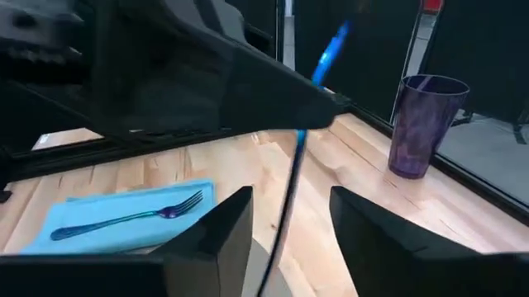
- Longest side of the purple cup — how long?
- Around 6.7 inches.
